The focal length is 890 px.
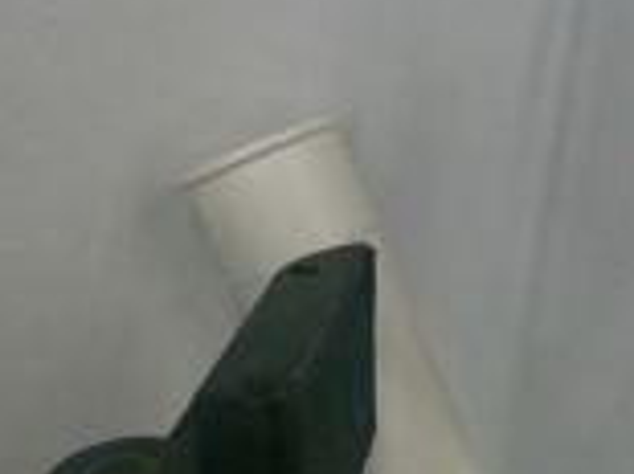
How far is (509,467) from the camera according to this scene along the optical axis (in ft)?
0.526

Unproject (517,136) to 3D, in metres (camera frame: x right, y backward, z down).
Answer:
(0.038, -0.163, -0.019)

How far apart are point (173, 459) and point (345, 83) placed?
0.099m

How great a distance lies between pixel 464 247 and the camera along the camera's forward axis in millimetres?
161

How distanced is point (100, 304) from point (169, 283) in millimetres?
11

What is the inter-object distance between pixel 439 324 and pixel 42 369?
6.5 cm

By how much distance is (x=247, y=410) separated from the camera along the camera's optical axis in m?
0.071

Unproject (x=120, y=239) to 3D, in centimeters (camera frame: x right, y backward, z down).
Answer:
(-3.0, -15.1, 0.0)

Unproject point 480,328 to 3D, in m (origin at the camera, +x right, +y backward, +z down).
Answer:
(0.030, -0.160, 0.017)

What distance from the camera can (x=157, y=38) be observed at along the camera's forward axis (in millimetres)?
153

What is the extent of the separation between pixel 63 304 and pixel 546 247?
83mm

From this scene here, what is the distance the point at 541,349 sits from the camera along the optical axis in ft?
0.533

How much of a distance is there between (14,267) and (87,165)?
1.9 cm

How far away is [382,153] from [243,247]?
0.123ft

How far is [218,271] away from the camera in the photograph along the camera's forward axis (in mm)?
153

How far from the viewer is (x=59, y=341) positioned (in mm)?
149

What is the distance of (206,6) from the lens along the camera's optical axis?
6.09 inches

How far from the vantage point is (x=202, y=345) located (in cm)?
15.2
